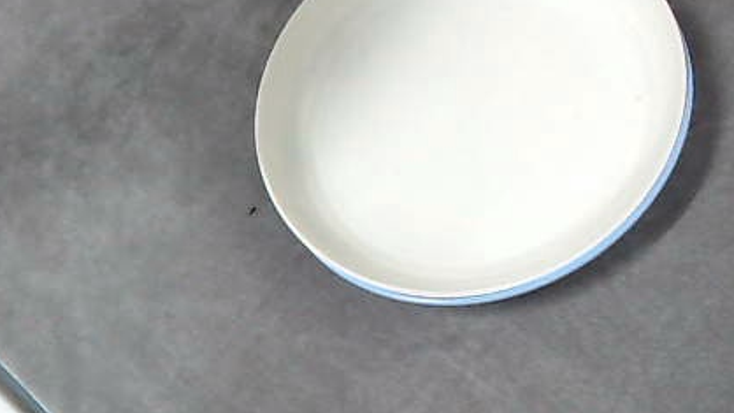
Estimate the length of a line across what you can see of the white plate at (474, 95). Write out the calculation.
Physical span ≈ 20.1 cm
Edges: (276, 205), (668, 8)
Span in pixels = √((668 - 276)² + (205 - 8)²) = 439 px
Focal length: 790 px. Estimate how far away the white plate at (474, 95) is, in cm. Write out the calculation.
Depth = focal length × physical span / span in pixels = 790 × 20.1 / 439 = 36.2 cm
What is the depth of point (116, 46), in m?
0.506
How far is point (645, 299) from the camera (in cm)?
34.1
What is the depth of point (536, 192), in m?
0.370
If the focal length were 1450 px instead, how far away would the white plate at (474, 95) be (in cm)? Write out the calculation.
Depth = focal length × physical span / span in pixels = 1450 × 20.1 / 439 = 66.4 cm
